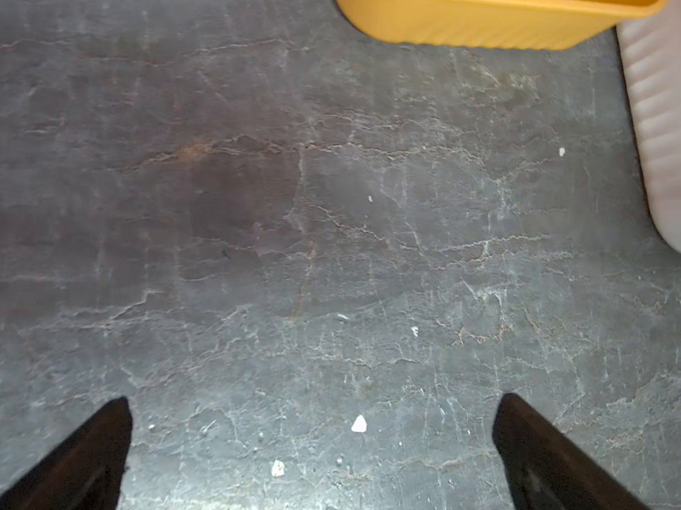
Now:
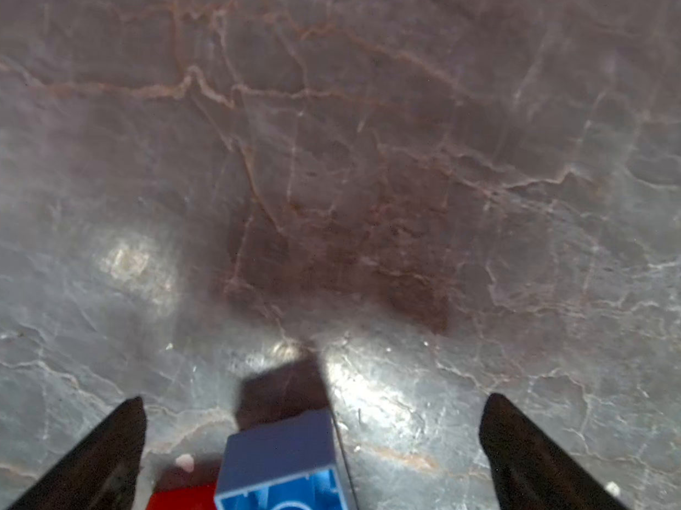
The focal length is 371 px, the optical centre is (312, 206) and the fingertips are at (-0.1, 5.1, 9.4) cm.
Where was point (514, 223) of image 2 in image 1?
[127, 335]
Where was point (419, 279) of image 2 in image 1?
[79, 397]
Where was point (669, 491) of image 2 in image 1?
[314, 446]
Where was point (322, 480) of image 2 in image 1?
out of view
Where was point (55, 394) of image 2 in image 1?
out of view
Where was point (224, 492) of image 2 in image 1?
out of view
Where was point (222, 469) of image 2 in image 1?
out of view
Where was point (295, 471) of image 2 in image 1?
out of view
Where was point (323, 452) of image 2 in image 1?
out of view
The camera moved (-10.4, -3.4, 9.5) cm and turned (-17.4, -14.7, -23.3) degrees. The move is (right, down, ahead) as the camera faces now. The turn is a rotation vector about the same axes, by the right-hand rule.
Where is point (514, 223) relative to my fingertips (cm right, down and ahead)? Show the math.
Same point in image 1: (127, 335)
Lens distortion: small
With the camera's turn undone = (127, 335) rotated by (17.4, 14.7, 23.3) degrees = (227, 159)
Disparity in x = 227 − 514 = -287 px
Pixels from centre = 227 − 312 = -85 px
Depth = (focal length × move right − pixels from centre × move ahead) ÷ disparity = (371 × (-10.4) − (-85) × 9.5) ÷ (-287) = (-3858.4 − (-807.5)) ÷ (-287) = -3050.9 ÷ (-287) = 10.6 cm
Right of the camera = (x − centre x) × depth ÷ focal length = (514 − 312) × 10.6 ÷ 371 = 5.8 cm
Down from the camera = (y − centre y) × depth ÷ focal length = (223 − 206) × 10.6 ÷ 371 = 0.5 cm
Offset = (right, down, depth) − fingertips = (5.8, 0.5, 10.6) − (-0.1, 5.1, 9.4) = (5.9, -4.6, 1.2) cm
Between the fingers? no
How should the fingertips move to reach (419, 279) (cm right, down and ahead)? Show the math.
Same point in image 1: (79, 397)
Lens distortion: small
With the camera's turn undone = (79, 397) rotated by (17.4, 14.7, 23.3) degrees = (179, 190)
Disparity in x = 179 − 419 = -240 px
Pixels from centre = 179 − 312 = -133 px
Depth = (focal length × move right − pixels from centre × move ahead) ÷ disparity = (371 × (-10.4) − (-133) × 9.5) ÷ (-240) = (-3858.4 − (-1263.5)) ÷ (-240) = -2594.9 ÷ (-240) = 10.8 cm
Right of the camera = (x − centre x) × depth ÷ focal length = (419 − 312) × 10.8 ÷ 371 = 3.1 cm
Down from the camera = (y − centre y) × depth ÷ focal length = (279 − 206) × 10.8 ÷ 371 = 2.1 cm
Offset = (right, down, depth) − fingertips = (3.1, 2.1, 10.8) − (-0.1, 5.1, 9.4) = (3.2, -3.0, 1.4) cm
Between the fingers? no
